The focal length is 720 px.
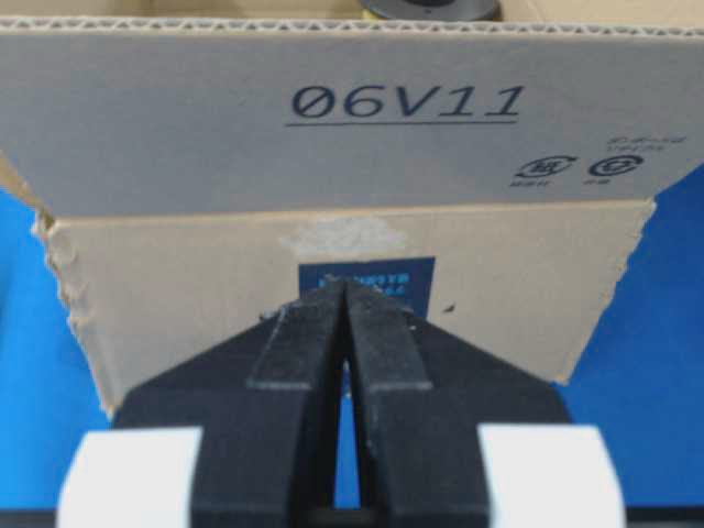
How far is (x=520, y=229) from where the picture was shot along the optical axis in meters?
0.26

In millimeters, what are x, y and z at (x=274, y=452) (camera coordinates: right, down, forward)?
(-8, 21, 82)

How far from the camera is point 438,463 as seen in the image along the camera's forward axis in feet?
0.26

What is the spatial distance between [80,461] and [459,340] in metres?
0.06

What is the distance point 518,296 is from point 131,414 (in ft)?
0.71

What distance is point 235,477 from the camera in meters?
0.08

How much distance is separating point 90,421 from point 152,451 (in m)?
0.22

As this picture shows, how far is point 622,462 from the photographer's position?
30.0cm

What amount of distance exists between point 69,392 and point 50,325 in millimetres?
37

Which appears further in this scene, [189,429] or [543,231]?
[543,231]

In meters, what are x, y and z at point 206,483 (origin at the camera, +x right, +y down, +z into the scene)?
(-0.015, 0.023, 0.078)

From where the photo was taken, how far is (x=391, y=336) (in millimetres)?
119

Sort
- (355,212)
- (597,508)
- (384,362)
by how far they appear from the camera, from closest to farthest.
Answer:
(597,508)
(384,362)
(355,212)

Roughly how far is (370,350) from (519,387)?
2.6cm

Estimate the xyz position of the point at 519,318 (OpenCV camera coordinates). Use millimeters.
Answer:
(70, 18, 293)

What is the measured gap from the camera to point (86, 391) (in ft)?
0.97

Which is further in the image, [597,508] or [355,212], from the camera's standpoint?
[355,212]

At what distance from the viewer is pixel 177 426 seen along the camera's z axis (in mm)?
86

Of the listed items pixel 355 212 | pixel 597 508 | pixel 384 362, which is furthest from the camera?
pixel 355 212

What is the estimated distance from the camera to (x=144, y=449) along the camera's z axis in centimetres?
8.1

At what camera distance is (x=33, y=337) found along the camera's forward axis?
30.9cm

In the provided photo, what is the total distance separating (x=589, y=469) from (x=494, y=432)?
0.036 ft

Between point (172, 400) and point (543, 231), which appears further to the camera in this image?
point (543, 231)
